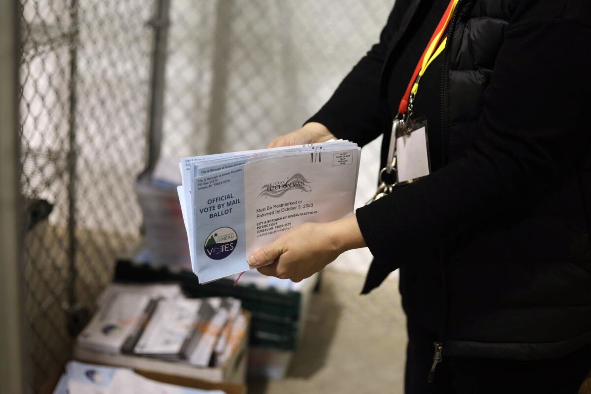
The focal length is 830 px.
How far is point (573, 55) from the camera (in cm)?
93.3
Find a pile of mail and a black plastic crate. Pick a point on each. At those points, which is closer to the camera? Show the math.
Pile of mail: pixel (260, 198), depth: about 109.7 cm
Black plastic crate: pixel (254, 299), depth: about 194.4 cm
Compare the depths: 109.7 < 194.4
Answer: pile of mail
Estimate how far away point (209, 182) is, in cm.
103.9
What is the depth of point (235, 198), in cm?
107.6
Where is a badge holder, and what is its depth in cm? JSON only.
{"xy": [412, 151], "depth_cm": 114.0}
